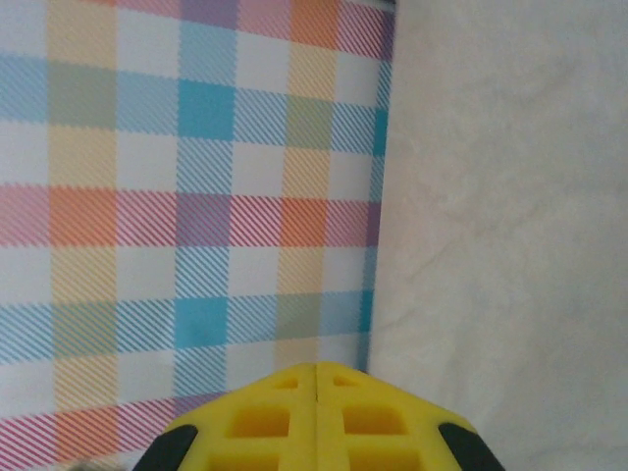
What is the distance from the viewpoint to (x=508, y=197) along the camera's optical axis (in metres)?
0.42

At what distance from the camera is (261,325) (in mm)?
692

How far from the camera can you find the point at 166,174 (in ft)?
1.98

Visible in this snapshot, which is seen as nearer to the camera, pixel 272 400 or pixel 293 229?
pixel 272 400

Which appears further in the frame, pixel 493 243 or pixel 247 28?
pixel 247 28

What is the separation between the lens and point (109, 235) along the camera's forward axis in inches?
23.07

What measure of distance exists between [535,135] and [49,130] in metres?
0.62

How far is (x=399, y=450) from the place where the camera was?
5.8cm

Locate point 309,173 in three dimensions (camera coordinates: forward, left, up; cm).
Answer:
(68.8, 0.0, 11.3)

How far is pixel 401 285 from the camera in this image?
24.00 inches

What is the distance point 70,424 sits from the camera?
1.969 ft

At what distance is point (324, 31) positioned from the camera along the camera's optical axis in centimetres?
66.5

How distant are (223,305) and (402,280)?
0.30 m

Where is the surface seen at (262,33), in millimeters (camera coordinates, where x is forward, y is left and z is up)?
(628, 77, 333)

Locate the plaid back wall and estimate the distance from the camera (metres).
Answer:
(196, 196), 0.624 metres

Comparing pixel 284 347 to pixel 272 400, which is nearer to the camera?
pixel 272 400

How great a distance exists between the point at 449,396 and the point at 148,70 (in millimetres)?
633

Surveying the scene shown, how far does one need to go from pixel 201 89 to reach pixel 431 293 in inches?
18.41
